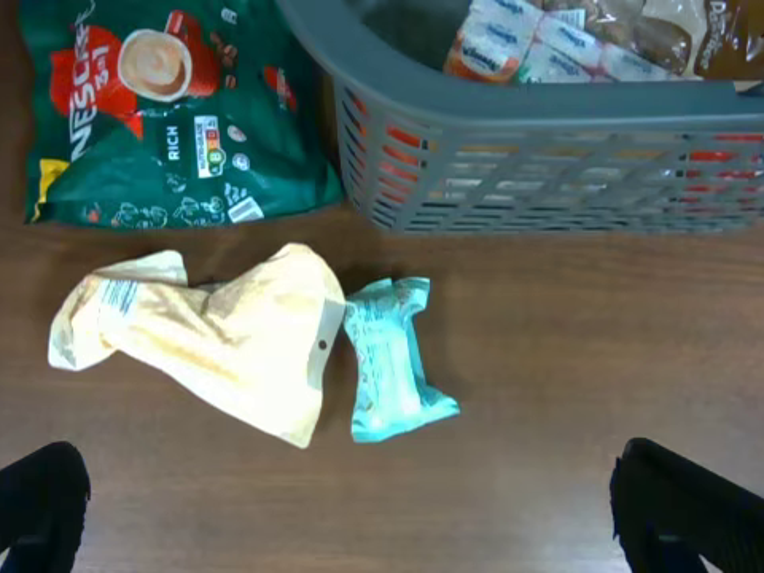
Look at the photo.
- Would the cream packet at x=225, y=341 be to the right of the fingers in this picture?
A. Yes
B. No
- B.
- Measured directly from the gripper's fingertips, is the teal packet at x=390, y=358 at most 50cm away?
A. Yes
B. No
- A.
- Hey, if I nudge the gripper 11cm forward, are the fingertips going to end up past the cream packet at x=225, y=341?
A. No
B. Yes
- A.
